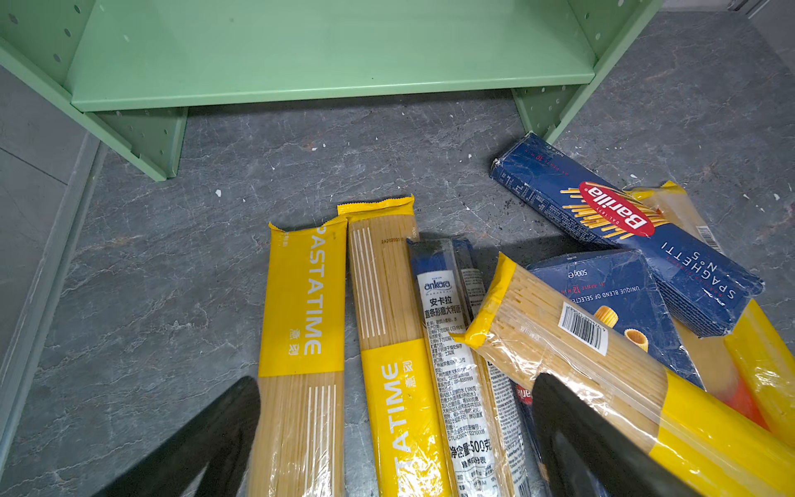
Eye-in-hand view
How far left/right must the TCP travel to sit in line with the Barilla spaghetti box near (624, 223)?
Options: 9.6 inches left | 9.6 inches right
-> 9.6 inches right
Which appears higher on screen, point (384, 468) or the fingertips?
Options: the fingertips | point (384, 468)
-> the fingertips
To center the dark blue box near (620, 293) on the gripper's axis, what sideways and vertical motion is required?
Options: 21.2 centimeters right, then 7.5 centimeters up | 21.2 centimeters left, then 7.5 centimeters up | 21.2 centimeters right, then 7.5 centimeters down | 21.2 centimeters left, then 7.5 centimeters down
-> 21.2 centimeters right, then 7.5 centimeters down
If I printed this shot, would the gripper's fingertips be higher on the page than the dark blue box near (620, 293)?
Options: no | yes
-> no
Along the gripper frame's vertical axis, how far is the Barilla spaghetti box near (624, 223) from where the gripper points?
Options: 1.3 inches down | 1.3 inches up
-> 1.3 inches down
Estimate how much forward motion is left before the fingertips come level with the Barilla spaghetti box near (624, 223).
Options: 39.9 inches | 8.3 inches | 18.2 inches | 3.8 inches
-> 8.3 inches
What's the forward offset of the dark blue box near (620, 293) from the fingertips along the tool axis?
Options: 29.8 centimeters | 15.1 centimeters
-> 15.1 centimeters
